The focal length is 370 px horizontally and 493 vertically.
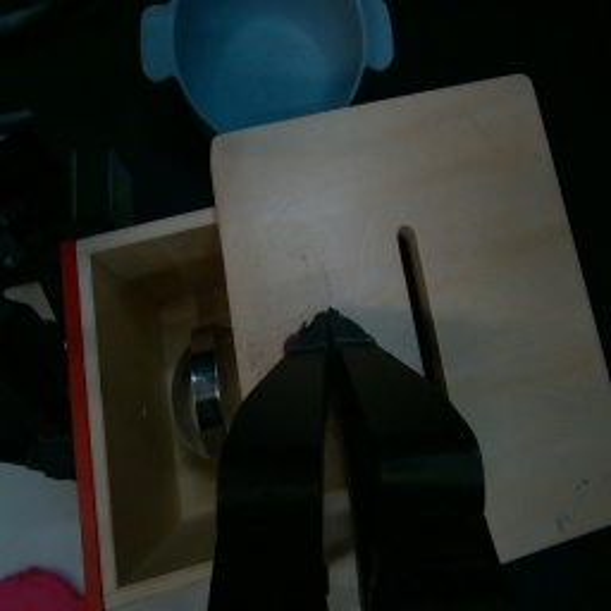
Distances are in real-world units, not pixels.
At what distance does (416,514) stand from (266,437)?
0.03 meters

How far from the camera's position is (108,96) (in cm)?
24.2

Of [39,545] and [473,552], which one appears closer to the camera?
[473,552]

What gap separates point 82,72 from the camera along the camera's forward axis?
0.24 meters

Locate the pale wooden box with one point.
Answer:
(454, 242)

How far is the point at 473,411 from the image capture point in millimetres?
125

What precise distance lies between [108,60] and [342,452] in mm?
246

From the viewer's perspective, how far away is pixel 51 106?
0.780 feet

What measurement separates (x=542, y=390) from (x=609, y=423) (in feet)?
0.08

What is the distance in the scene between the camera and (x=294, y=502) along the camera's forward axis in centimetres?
7.0

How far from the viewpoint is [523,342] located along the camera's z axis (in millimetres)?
130

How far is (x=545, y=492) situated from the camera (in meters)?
0.12

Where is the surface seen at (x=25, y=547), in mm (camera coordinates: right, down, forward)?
(-155, 101, 206)

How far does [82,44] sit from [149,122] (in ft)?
0.20

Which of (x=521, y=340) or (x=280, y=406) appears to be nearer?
(x=280, y=406)

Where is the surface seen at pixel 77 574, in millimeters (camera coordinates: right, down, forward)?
(-126, 112, 207)

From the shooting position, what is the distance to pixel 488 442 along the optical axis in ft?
0.41

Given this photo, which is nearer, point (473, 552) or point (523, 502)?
point (473, 552)
